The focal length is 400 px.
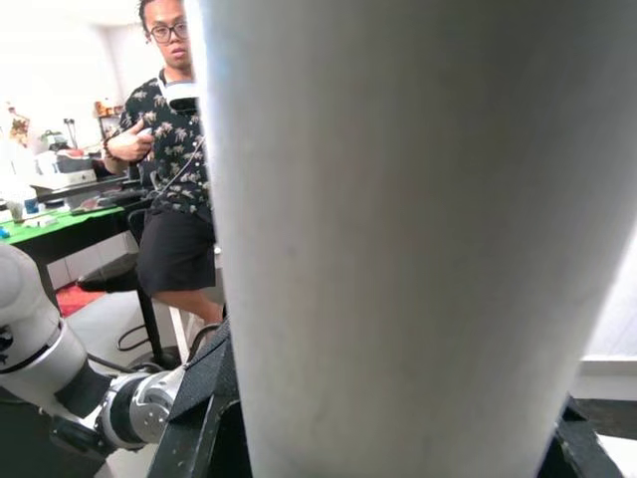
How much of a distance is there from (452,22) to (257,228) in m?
0.032

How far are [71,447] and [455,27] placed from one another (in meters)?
0.404

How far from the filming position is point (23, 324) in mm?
294

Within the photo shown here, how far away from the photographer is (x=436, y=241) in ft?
0.148

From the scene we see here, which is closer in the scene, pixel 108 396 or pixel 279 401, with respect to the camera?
pixel 279 401

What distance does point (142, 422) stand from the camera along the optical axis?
0.316 m

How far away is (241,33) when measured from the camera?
45mm

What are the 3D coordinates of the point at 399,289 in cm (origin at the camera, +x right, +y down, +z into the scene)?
(1.0, 0.6, 4.7)

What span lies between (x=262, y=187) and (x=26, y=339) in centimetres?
33.1

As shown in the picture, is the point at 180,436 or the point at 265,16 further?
the point at 180,436

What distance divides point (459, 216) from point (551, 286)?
0.59 inches

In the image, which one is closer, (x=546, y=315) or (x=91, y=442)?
(x=546, y=315)

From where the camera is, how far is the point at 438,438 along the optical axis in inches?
2.20

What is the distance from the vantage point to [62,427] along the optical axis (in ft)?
1.061

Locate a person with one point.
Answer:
(174,169)

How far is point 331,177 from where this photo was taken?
0.046 meters

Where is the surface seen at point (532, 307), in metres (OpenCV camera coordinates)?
(0.026, 0.009, 0.048)

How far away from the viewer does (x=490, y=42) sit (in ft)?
0.130
